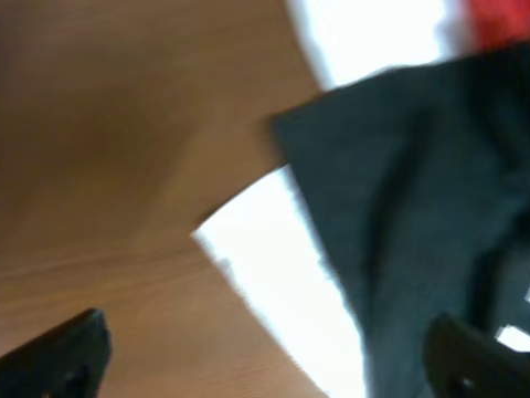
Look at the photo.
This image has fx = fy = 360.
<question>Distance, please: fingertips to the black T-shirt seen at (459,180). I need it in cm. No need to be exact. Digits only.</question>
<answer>21</answer>
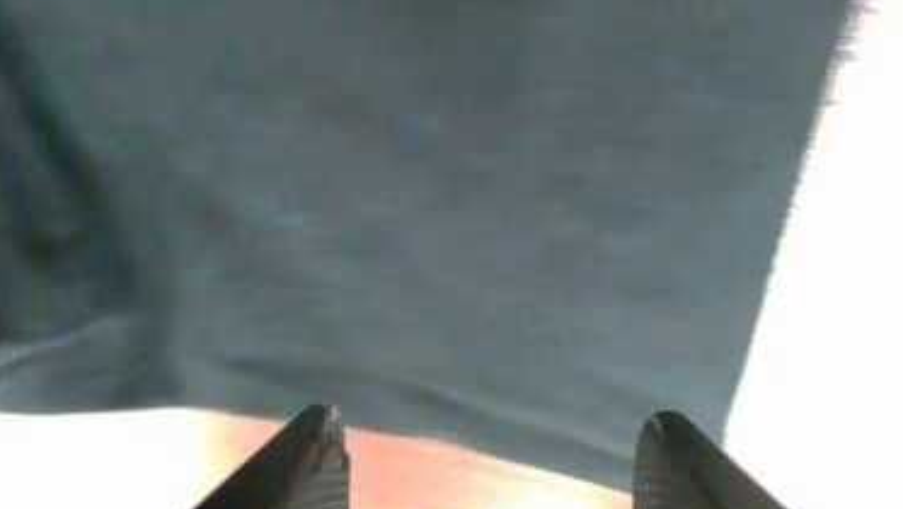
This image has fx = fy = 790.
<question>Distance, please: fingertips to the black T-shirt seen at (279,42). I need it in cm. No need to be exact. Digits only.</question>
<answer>11</answer>
